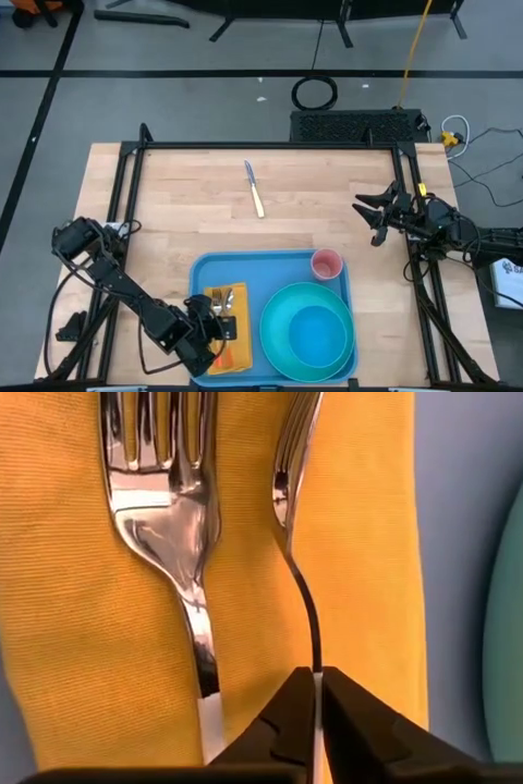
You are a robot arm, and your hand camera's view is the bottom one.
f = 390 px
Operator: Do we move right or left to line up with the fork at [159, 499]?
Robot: Left.
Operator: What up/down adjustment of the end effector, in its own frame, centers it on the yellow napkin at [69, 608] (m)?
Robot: 0.028 m up.
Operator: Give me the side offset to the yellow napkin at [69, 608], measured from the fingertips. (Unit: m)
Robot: 0.053 m to the left.
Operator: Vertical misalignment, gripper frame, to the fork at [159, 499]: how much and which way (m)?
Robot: 0.049 m up.
